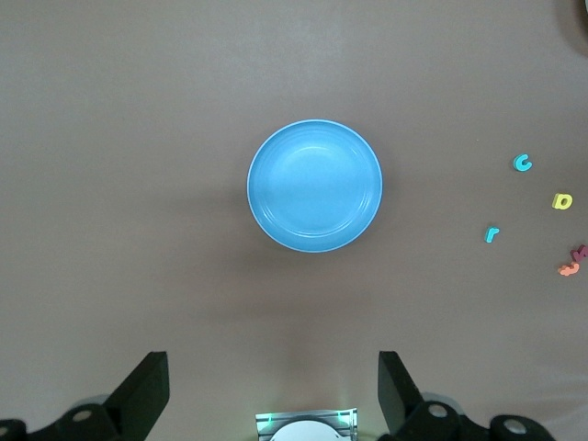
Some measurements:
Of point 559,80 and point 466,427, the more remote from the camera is point 559,80.
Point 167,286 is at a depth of 58.9 centimeters.
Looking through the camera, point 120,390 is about 11.7 centimeters away.
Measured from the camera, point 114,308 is 60.0 centimeters away.
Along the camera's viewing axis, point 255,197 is 53.0 centimeters out.
